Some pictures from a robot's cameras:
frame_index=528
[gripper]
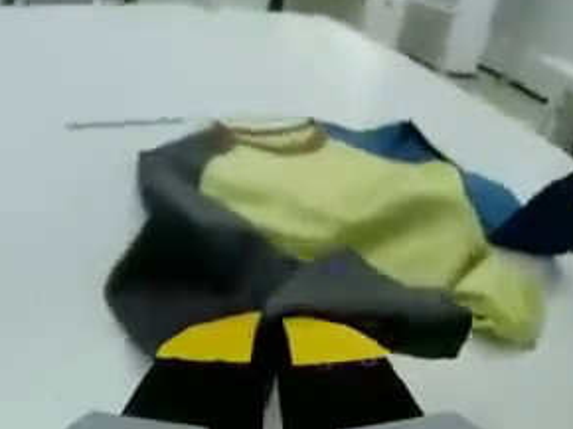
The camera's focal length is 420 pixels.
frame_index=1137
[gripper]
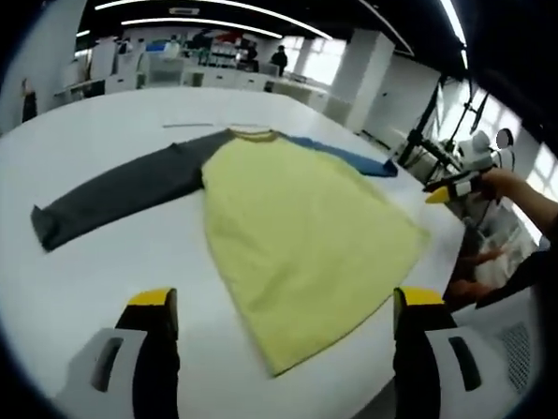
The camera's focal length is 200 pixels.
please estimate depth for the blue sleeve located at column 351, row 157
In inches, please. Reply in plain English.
It's roughly 20.1 inches from the lens.
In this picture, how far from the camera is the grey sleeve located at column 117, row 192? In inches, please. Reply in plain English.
7.9 inches.
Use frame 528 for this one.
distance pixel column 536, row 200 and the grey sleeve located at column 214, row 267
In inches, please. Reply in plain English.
About 10.8 inches.
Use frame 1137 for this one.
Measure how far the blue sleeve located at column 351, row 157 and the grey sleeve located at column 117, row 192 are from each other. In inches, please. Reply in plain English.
About 21.0 inches, straight-line.
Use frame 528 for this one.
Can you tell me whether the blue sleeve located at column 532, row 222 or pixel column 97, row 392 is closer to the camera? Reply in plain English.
Pixel column 97, row 392 is closest.
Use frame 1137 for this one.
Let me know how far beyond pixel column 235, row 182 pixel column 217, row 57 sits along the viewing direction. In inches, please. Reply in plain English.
146.8 inches farther.
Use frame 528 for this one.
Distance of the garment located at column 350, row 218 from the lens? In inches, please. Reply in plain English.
About 11.4 inches from the camera.
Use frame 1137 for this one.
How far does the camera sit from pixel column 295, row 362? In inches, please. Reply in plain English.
About 4.9 inches.
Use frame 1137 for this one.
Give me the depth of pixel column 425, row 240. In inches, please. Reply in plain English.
Close to 12.1 inches.
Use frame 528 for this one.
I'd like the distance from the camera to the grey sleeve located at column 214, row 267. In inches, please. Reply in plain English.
Around 10.1 inches.
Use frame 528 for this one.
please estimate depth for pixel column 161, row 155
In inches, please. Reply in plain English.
14.2 inches, roughly.
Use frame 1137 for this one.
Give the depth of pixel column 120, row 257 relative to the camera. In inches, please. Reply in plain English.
Maybe 5.7 inches.
